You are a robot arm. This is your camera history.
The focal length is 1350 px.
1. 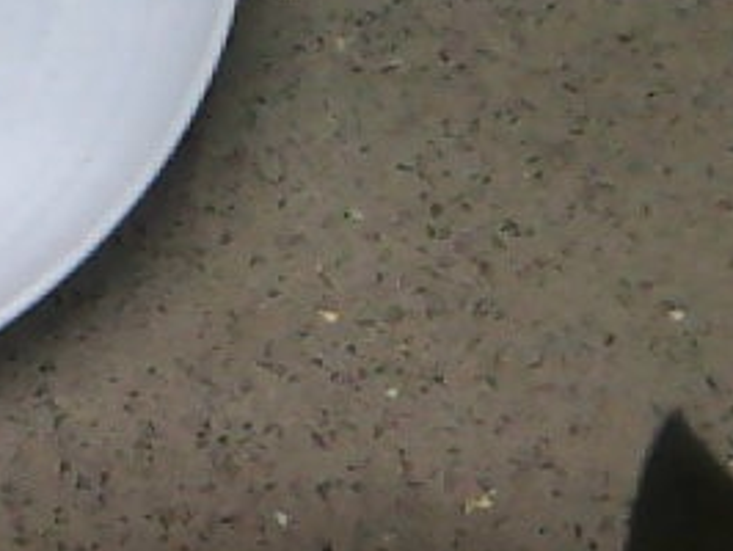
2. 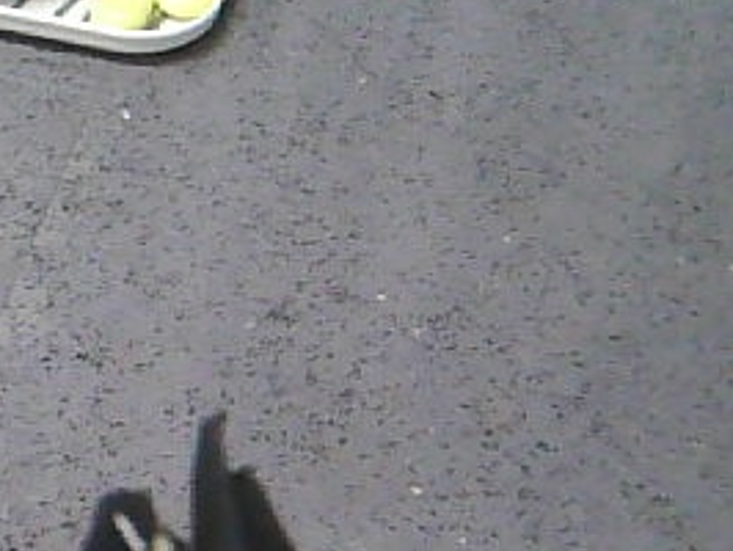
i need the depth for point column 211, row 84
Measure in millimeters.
Roughly 500 mm.
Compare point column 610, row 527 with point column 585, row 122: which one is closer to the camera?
Point column 610, row 527.
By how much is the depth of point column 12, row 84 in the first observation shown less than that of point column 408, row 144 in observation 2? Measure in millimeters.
232 mm.
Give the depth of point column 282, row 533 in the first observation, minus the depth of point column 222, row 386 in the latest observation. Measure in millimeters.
-153 mm.
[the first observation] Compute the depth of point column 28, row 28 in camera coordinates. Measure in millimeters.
Roughly 266 mm.
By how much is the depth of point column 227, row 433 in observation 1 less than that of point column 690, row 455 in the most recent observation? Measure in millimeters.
162 mm.
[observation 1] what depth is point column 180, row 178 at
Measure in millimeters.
Roughly 266 mm.
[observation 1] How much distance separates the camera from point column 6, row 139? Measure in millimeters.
Roughly 255 mm.
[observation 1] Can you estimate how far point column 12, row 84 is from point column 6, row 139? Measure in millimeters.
Roughly 13 mm.
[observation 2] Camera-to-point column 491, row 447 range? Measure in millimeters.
Roughly 401 mm.
